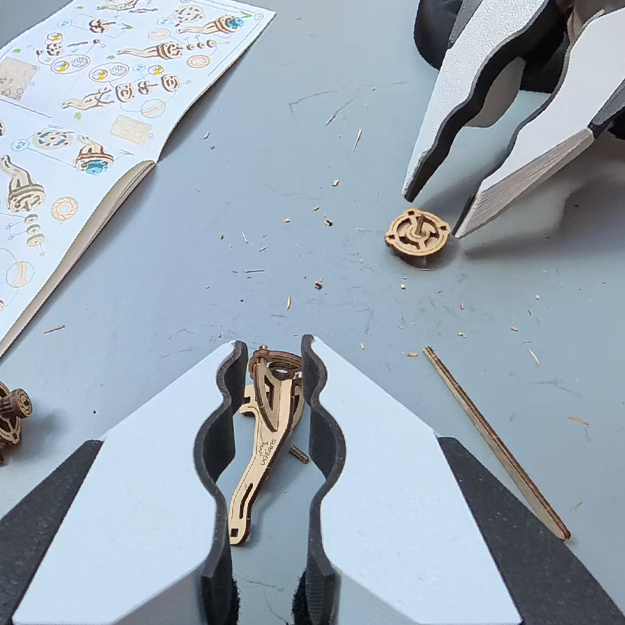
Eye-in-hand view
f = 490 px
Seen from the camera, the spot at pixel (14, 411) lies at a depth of 195 millimetres.
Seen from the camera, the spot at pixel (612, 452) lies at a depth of 210 millimetres.
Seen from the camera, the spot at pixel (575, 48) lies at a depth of 224 millimetres.
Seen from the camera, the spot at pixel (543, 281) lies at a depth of 257 millimetres.
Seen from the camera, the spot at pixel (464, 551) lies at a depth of 70 millimetres.
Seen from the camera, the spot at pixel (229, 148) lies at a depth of 306 millimetres.
